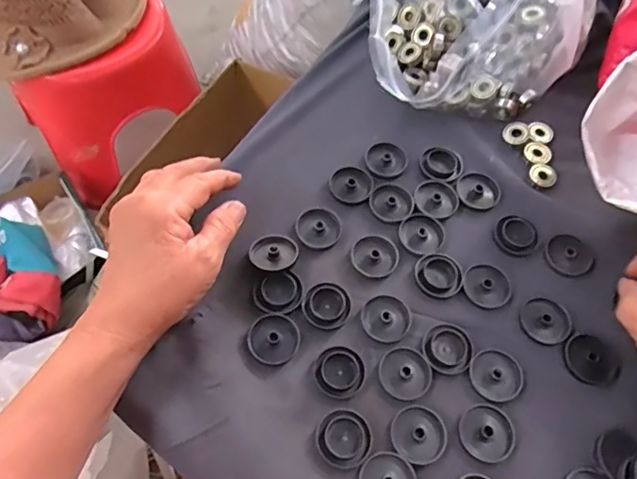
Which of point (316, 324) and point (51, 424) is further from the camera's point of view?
point (316, 324)

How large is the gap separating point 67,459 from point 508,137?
0.393 m

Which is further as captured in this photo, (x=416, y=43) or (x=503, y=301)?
(x=416, y=43)

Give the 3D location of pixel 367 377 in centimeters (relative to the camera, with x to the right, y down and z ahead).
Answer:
(3.2, 8.9, 34.1)

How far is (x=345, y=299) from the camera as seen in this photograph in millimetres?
362

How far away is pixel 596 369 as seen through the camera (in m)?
0.350

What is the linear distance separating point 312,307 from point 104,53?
640 mm

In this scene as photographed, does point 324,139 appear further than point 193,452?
Yes

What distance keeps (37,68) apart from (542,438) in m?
0.824

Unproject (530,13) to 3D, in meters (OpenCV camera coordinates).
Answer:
(0.181, -0.193, 0.452)

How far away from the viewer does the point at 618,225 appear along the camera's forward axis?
1.317 feet

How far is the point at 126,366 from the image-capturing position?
1.012 feet

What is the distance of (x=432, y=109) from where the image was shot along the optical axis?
17.74 inches

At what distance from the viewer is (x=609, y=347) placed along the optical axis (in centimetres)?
35.8

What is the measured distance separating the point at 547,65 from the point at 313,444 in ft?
1.173

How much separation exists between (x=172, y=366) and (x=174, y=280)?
64 mm

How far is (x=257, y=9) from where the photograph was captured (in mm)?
942

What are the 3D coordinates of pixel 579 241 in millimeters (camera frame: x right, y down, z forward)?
(194, 2, 393)

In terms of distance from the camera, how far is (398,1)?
0.483m

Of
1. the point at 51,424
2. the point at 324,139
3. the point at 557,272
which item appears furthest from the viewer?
the point at 324,139

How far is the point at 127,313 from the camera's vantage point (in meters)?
0.303

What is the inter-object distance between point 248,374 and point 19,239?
60.5cm

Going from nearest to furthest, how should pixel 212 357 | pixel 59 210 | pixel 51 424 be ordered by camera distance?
1. pixel 51 424
2. pixel 212 357
3. pixel 59 210
